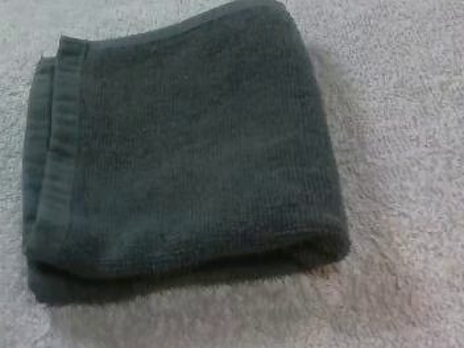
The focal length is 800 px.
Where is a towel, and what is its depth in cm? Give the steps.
Position in the image: (181, 157)
Opposite edges: (24, 181), (325, 125)
Span in the image = sqrt((325 - 24)^2 + (181 - 125)^2) = 306 px
Actual span: about 13.9 cm
Distance = focal length * actual span / span in the image = 800 * 13.9 / 306 = 36.3 cm
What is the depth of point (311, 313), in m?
0.328
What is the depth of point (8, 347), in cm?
34.8
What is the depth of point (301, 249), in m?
0.338
